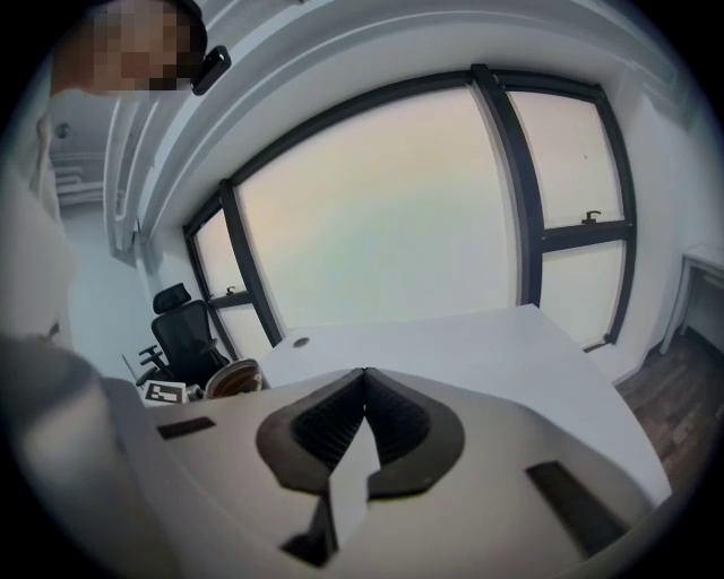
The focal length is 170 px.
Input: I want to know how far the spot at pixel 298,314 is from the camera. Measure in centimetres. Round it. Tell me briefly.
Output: About 125 centimetres from the camera.
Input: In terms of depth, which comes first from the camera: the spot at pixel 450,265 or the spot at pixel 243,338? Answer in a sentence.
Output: That's the spot at pixel 450,265.
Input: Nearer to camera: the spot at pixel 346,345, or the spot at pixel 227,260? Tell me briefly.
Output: The spot at pixel 346,345, it seems.
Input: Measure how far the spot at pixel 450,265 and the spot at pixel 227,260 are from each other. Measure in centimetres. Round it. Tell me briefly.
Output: Around 176 centimetres.
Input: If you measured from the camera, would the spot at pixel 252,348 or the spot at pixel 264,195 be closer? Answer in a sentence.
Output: The spot at pixel 264,195 is nearer.
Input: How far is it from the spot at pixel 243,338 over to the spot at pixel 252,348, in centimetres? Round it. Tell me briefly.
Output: roughly 15 centimetres
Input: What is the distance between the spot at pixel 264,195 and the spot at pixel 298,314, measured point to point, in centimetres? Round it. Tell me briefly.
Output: approx 92 centimetres
